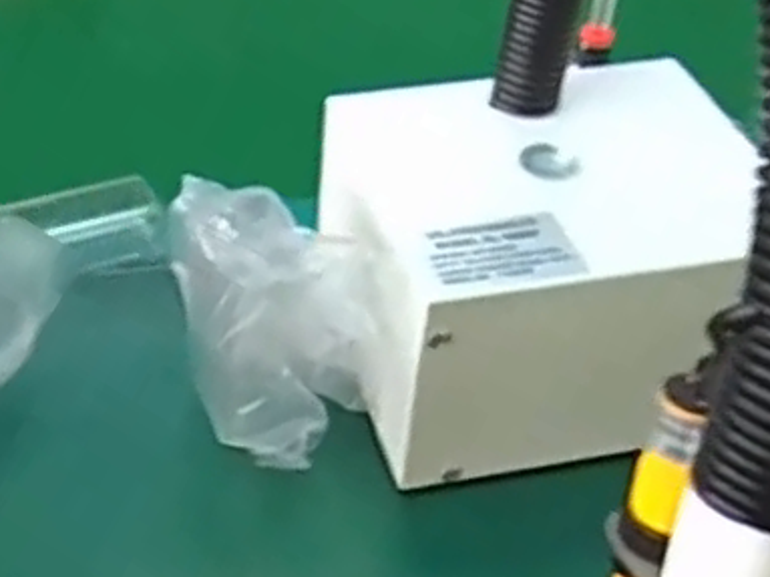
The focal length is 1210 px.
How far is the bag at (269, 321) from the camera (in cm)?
45.8
